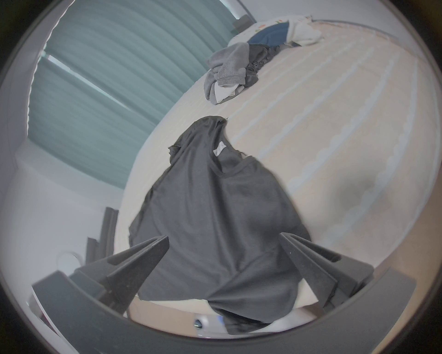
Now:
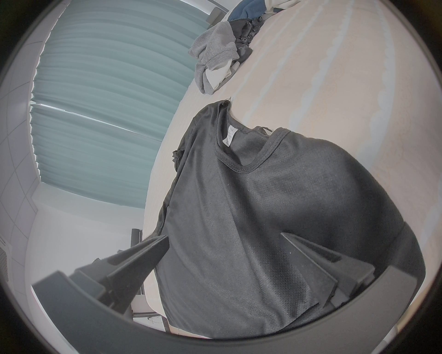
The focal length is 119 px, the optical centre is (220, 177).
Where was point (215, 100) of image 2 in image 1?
[216, 113]
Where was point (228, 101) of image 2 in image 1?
[225, 121]
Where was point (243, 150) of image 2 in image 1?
[226, 162]
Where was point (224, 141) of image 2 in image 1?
[214, 151]
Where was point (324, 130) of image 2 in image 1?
[274, 164]
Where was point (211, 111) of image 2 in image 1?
[210, 123]
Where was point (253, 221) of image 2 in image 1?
[221, 208]
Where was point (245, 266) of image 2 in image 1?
[211, 237]
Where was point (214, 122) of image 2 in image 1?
[210, 133]
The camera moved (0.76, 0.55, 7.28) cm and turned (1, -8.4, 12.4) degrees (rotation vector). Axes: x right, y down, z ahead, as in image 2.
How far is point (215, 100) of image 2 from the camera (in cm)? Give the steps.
Match in image 1: (216, 113)
Lens distortion: too large to triangulate
Depth by eye: about 27.7 cm
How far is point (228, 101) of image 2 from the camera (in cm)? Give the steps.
Match in image 1: (225, 121)
Lens distortion: too large to triangulate
Depth by eye: about 20.8 cm
